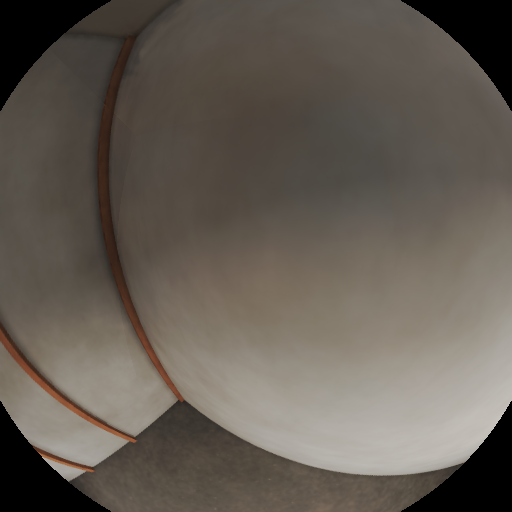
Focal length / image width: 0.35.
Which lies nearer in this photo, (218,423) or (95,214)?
(95,214)

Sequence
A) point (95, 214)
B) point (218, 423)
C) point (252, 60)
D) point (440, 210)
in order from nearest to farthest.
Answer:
point (440, 210) < point (252, 60) < point (95, 214) < point (218, 423)

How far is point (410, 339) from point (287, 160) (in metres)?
0.255

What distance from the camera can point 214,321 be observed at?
31.6 centimetres

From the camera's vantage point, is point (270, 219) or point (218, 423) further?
point (218, 423)

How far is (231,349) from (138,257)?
35.2 centimetres

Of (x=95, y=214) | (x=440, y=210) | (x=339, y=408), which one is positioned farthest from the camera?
(x=95, y=214)

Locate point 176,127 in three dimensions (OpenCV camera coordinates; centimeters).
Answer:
(-12.9, -20.9, 21.5)

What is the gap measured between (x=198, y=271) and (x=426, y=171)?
1.094ft

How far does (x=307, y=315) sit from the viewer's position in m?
0.207

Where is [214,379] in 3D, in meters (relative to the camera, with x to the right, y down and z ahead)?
(-0.130, 0.387, 0.451)

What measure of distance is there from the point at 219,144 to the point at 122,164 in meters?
0.376

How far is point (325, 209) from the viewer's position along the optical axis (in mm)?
158

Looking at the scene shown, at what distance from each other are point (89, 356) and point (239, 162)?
0.980 metres

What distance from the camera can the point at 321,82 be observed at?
0.353 ft

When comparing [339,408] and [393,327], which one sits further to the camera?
[339,408]

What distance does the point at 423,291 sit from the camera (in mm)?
124

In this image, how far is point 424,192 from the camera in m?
0.101

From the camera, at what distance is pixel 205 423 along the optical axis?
937 millimetres

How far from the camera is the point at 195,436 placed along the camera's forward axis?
2.647 ft

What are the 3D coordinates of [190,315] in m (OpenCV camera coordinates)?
(-0.145, 0.132, 0.359)

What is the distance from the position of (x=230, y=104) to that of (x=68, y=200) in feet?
2.066

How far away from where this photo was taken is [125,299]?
0.606 metres
